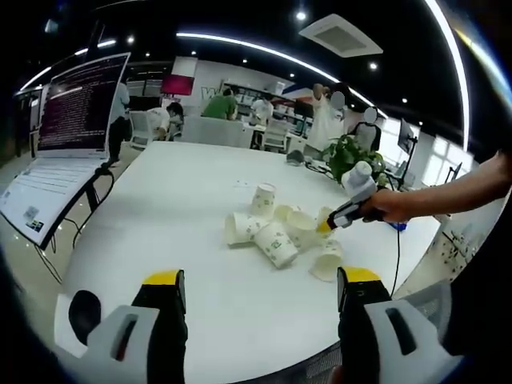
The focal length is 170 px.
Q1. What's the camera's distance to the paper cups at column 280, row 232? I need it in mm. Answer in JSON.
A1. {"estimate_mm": 350}

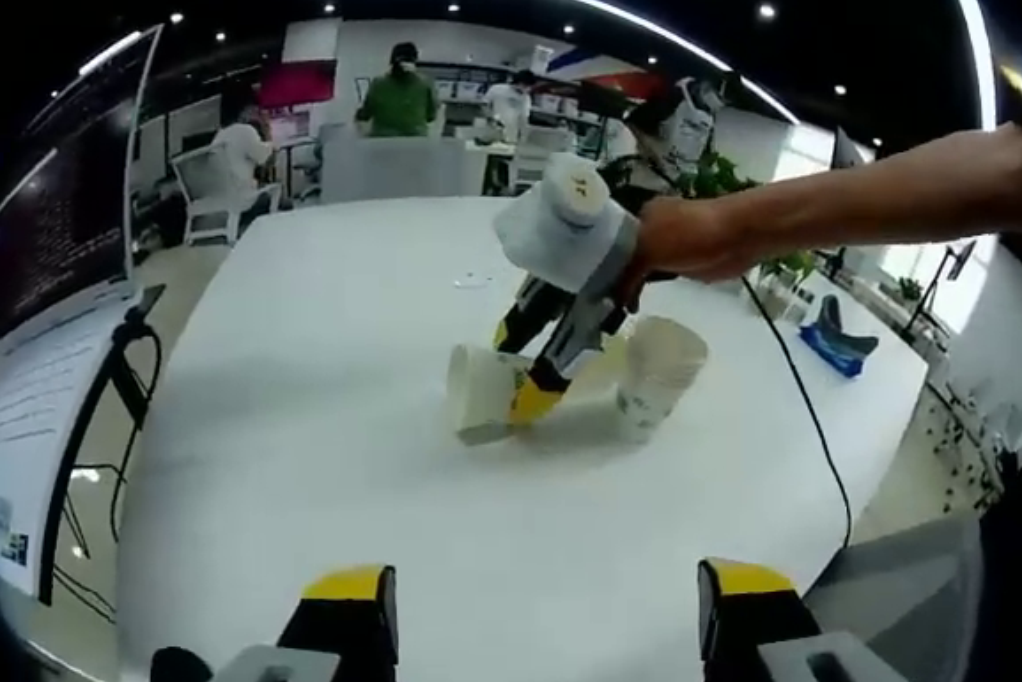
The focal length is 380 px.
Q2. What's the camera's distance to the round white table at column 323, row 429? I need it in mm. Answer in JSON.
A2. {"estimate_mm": 309}

